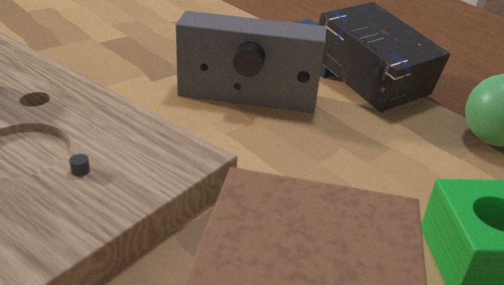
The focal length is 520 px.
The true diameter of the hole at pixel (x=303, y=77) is 0.3 inches.
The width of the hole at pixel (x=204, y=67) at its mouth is 0.2 inches.
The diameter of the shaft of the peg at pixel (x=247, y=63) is 0.7 inches.
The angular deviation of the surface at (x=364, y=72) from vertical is 0°.
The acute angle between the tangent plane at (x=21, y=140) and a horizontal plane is 0°.
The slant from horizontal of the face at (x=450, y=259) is 90°.
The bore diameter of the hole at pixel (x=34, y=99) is 0.7 inches.
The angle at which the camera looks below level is 34°.
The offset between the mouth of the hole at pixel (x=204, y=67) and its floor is 0.3 inches.
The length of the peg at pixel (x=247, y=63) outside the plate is 0.5 inches.
